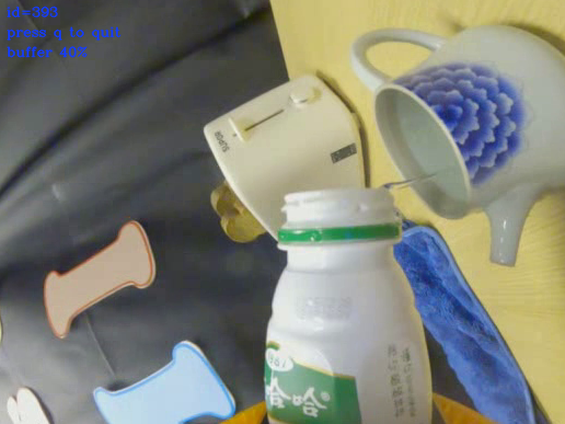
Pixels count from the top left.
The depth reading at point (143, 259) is 0.651 m.
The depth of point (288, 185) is 0.436 m.
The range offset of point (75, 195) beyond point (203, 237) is 0.114 m.
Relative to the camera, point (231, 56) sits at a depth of 0.740 m.
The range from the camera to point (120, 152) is 0.743 m.
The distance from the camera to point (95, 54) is 0.650 m.
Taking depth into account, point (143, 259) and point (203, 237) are 0.138 m apart.
